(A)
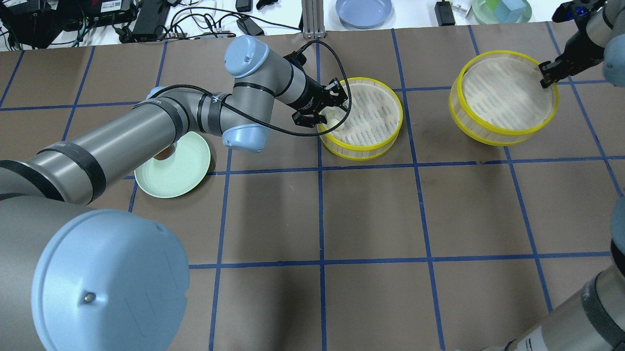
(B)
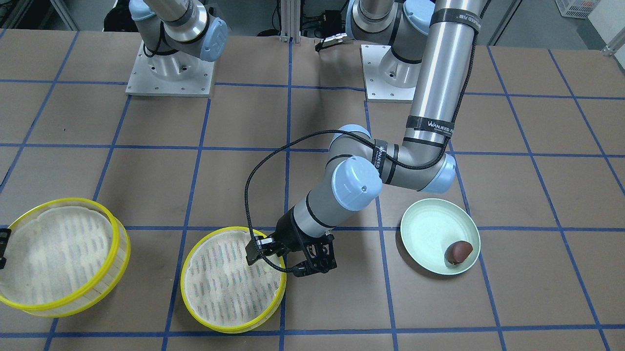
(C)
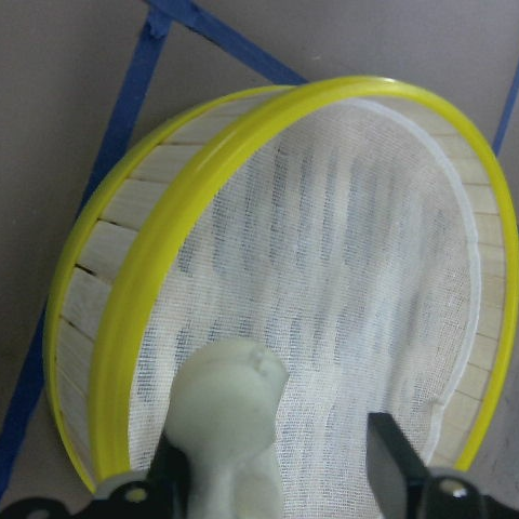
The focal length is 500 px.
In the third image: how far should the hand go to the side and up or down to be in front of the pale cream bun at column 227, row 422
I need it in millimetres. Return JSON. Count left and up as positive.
{"left_mm": 16, "up_mm": 15}
